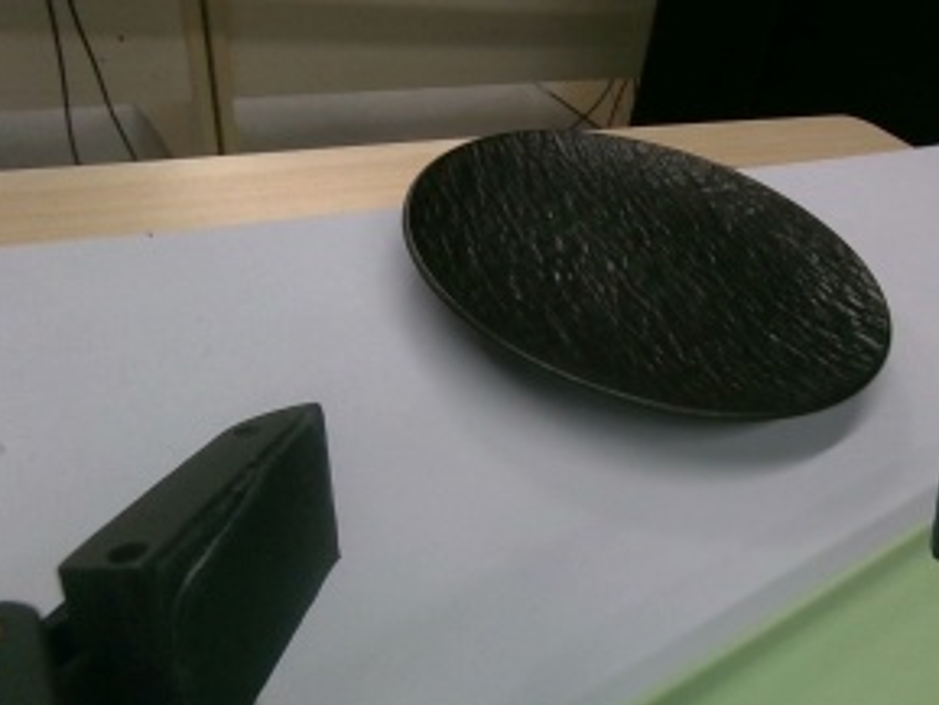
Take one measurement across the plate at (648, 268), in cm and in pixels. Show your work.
Physical span ≈ 20.2 cm
Opposite edges: (410, 194), (888, 354)
Span in the image = √((888 - 410)² + (354 - 194)²) = 504 px
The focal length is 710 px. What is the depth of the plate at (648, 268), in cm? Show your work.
Distance from the camera = focal length · physical span / span in the image = 710 · 20.2 / 504 = 28.5 cm
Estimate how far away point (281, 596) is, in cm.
7.8
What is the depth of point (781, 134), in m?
0.57
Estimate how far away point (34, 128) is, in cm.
110.3
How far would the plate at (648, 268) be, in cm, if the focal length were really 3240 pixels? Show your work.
Distance from the camera = focal length · physical span / span in the image = 3240 · 20.2 / 504 = 129.9 cm
